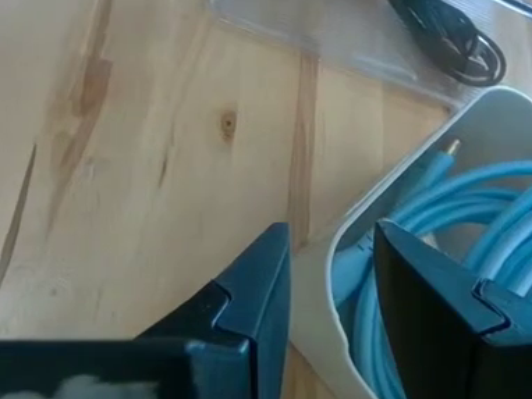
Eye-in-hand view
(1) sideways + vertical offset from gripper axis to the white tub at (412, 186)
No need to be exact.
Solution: 42 mm to the right and 25 mm down
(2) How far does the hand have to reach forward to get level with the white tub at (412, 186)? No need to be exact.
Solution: 100 mm
